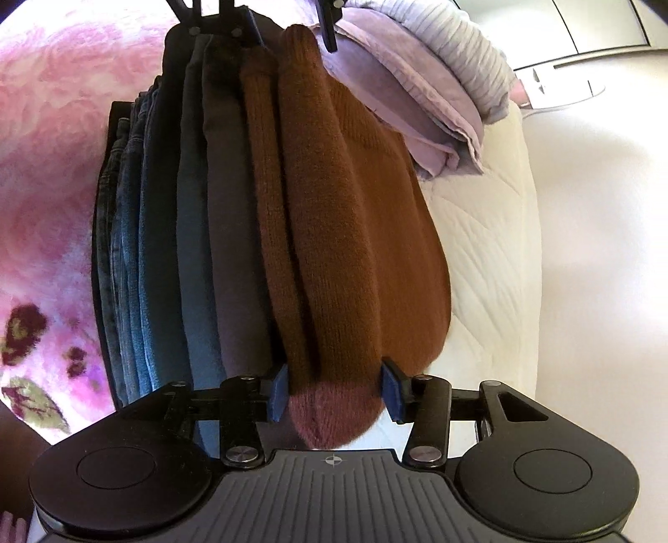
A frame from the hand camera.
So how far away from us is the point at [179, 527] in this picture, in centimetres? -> 3.4 centimeters.
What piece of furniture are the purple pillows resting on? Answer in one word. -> Bed
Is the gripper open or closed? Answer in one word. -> Open
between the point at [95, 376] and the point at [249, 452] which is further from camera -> The point at [95, 376].
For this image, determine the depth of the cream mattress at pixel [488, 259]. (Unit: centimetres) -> 43.1 centimeters.
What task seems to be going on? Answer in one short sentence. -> The gripper seems to be handling or tidying a row of folded clothes.
